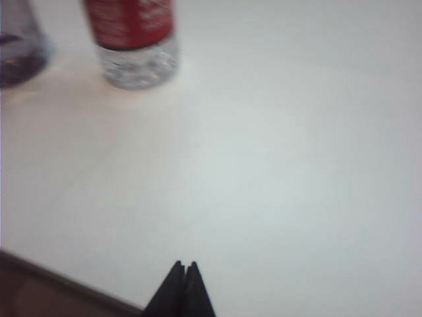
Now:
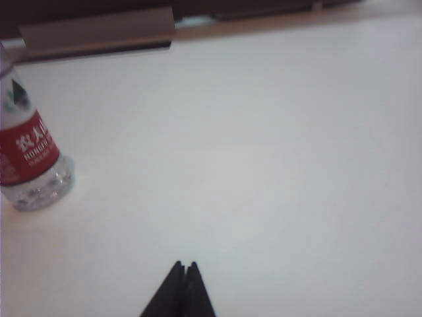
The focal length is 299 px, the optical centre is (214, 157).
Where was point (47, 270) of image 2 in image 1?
[139, 166]
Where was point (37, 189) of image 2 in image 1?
[139, 64]
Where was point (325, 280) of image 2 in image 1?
out of view
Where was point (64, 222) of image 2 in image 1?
[162, 114]
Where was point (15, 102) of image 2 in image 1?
out of view
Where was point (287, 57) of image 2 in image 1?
out of view
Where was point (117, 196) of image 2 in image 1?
[227, 102]
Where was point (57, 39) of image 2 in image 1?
out of view
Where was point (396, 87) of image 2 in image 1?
out of view
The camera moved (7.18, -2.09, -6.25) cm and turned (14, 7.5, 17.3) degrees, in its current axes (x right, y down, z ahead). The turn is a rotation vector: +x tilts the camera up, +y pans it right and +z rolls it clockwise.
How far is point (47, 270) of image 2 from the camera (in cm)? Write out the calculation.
Match in image 1: (139, 166)
Lens distortion: small
With the camera's turn undone = (139, 166) rotated by (-14, -7.5, -17.3) degrees = (110, 273)
Parallax in x = 110 - 47 = 63 px
Pixels from centre = 110 - 214 = -104 px
Depth = (focal length * move right - pixels from centre * move ahead) / parallax = (299 * 7.18 - (-104) * (-6.25)) / 63 = (2146.82 - 650) / 63 = 1496.82 / 63 = 23.8 cm
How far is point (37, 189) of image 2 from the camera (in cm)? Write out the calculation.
Match in image 1: (139, 64)
Lens distortion: small
With the camera's turn undone = (139, 64) rotated by (-14, -7.5, -17.3) degrees = (86, 169)
Parallax in x = 86 - 37 = 49 px
Pixels from centre = 86 - 214 = -128 px
Depth = (focal length * move right - pixels from centre * move ahead) / parallax = (299 * 7.18 - (-128) * (-6.25)) / 49 = (2146.82 - 800) / 49 = 1346.82 / 49 = 27.5 cm
